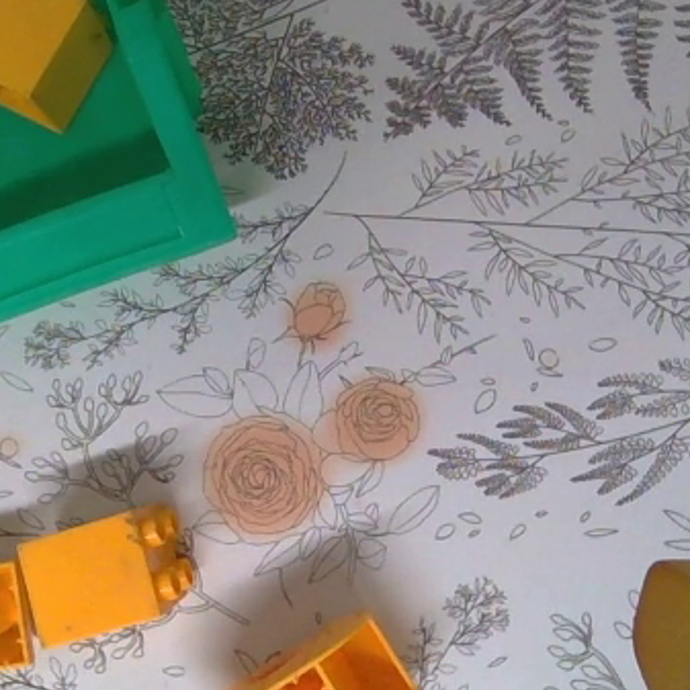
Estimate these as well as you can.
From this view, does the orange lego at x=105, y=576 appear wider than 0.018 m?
yes
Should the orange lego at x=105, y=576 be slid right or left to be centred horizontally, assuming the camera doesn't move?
right
